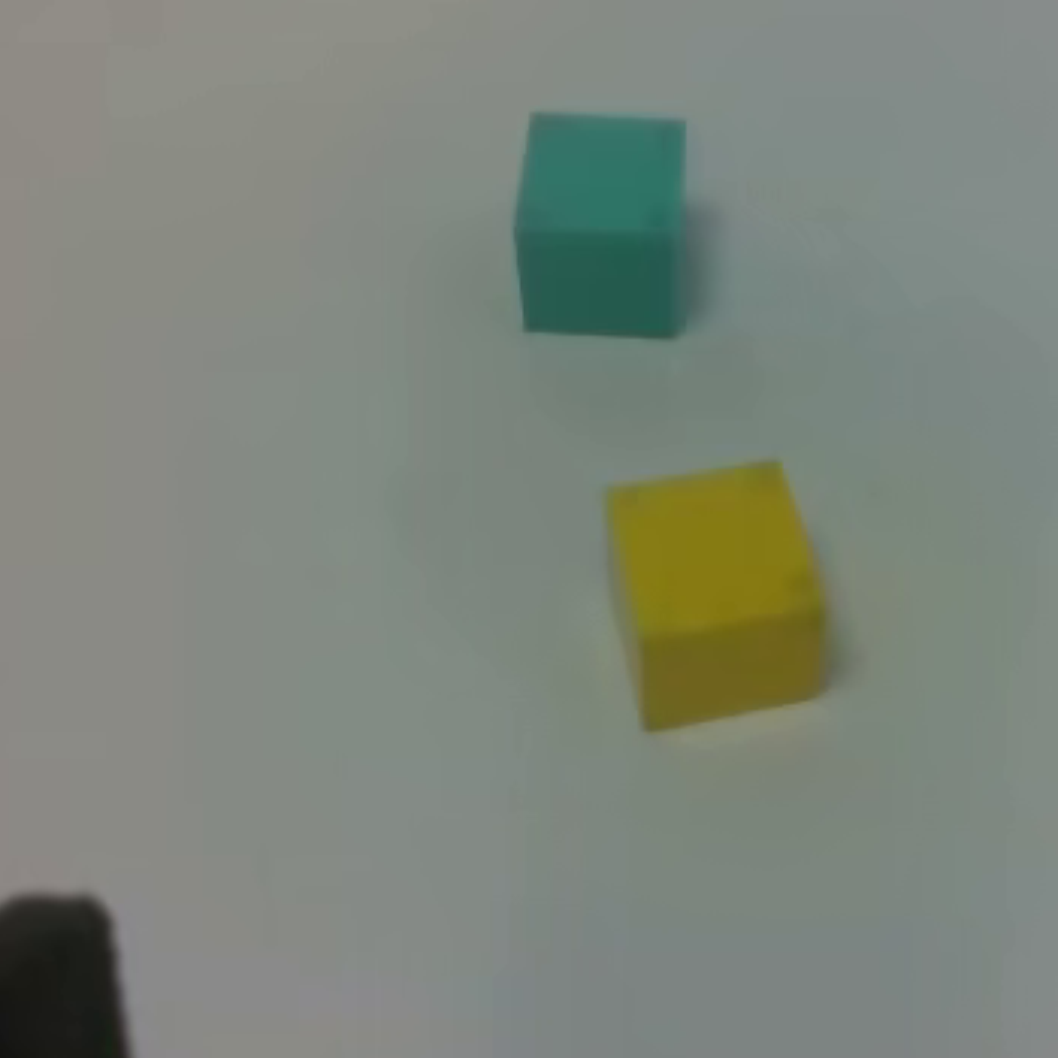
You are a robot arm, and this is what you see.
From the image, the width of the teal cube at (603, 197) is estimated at 42 millimetres.
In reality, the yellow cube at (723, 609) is 44 millimetres wide.
